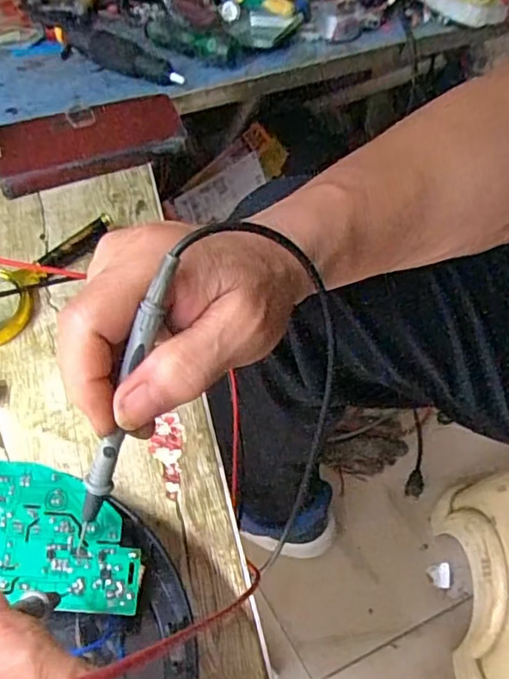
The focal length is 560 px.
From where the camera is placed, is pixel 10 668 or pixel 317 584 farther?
pixel 317 584

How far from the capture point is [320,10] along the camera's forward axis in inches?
27.56

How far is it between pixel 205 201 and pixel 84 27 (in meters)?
0.257

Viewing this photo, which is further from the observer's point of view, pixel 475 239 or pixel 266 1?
pixel 266 1

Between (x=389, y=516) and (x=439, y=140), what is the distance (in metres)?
0.598

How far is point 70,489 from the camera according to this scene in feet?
0.900

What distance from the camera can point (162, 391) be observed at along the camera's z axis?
0.219 m

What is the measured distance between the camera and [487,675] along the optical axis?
2.098ft

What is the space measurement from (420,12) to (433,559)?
654mm

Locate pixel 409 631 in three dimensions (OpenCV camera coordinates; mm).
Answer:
(204, 384, 708)

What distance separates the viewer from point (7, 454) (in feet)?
1.078

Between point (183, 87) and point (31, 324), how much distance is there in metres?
0.335

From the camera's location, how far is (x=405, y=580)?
756 mm

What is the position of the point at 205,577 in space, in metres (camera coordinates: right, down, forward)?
(-0.026, 0.129, 0.285)

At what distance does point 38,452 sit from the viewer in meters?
0.331

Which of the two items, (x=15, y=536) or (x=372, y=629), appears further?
(x=372, y=629)

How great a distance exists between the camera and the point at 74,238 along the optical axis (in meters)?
0.433

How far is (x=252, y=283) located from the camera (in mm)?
243

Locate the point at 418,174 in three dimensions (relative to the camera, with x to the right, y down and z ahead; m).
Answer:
(0.084, -0.081, 0.337)

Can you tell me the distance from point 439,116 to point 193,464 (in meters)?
0.249

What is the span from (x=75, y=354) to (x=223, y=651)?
0.167m

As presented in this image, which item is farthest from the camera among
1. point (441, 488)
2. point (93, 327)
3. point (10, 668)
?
point (441, 488)

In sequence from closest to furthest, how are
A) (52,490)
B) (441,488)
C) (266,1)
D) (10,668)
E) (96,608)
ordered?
(10,668) → (96,608) → (52,490) → (266,1) → (441,488)
